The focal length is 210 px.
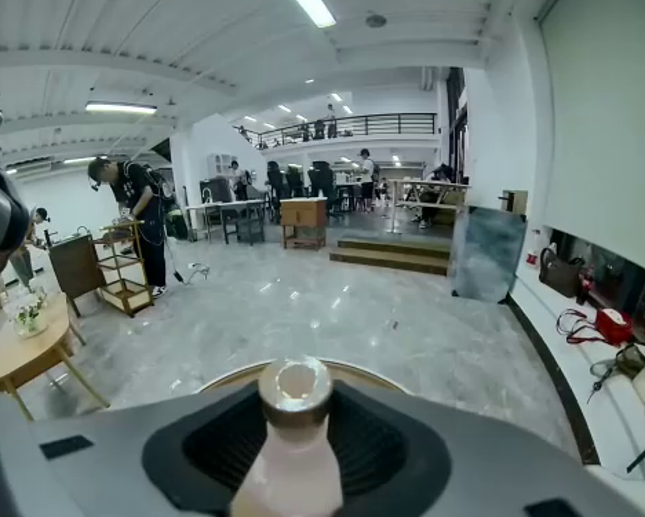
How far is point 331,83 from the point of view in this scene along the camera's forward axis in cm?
333.1

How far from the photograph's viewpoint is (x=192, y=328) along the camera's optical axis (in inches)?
49.63

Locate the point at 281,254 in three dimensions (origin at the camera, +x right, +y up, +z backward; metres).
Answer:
(-0.580, 0.062, -2.935)

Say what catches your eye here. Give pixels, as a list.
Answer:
- small container (285, 468)

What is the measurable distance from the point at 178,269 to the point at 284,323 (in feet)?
6.506

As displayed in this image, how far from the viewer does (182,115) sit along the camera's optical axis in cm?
329.0

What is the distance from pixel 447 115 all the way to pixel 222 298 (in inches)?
283.31

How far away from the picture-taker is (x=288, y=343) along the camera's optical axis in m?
1.176

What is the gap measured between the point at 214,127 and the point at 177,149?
1.052 m

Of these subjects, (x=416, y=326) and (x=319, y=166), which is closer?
(x=416, y=326)

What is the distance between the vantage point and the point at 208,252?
3.115 m

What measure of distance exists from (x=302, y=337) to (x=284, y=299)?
1.713ft

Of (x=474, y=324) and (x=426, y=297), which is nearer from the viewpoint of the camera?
(x=474, y=324)

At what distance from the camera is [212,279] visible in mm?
2108

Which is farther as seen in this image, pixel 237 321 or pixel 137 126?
pixel 137 126

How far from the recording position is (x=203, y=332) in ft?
4.037

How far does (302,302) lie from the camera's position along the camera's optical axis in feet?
5.412

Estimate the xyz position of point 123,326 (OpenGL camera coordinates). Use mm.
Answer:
(-1599, -519, -1190)
